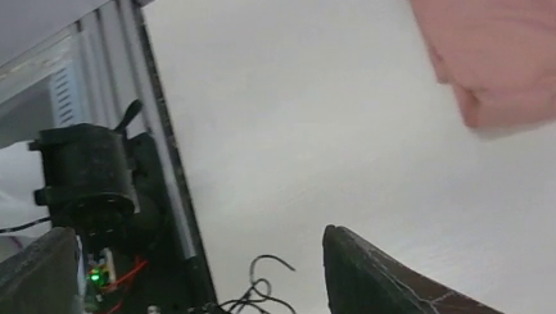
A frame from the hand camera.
[request] distance camera the surface at (265, 118)
No need to be exact.
[reply] approximately 21 inches
[request] the depth at the surface at (269, 213)? No need to be exact.
[reply] approximately 19 inches
[request] Depth comparison between the surface at (227, 59) and the surface at (438, 26): which is farther?
[reply] the surface at (227, 59)
